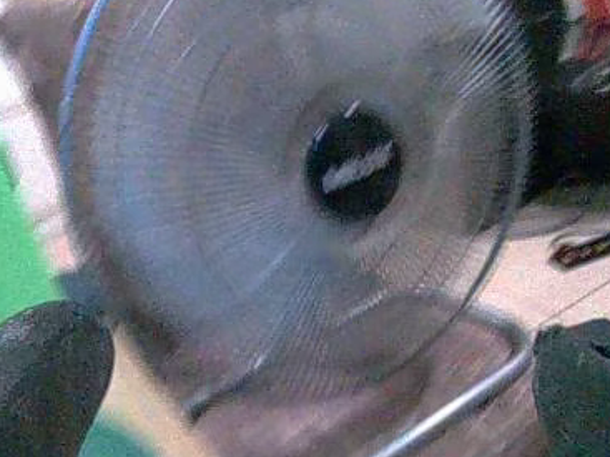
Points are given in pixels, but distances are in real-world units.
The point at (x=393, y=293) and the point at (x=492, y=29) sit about 23 centimetres from each other.
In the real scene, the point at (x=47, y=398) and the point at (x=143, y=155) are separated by 43 centimetres, point to point.
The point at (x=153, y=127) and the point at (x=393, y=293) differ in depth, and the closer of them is the point at (x=153, y=127).
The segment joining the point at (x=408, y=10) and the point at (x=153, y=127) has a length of 20 centimetres.
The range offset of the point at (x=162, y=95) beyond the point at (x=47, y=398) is 41 centimetres.
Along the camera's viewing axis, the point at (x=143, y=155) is 49 centimetres out.
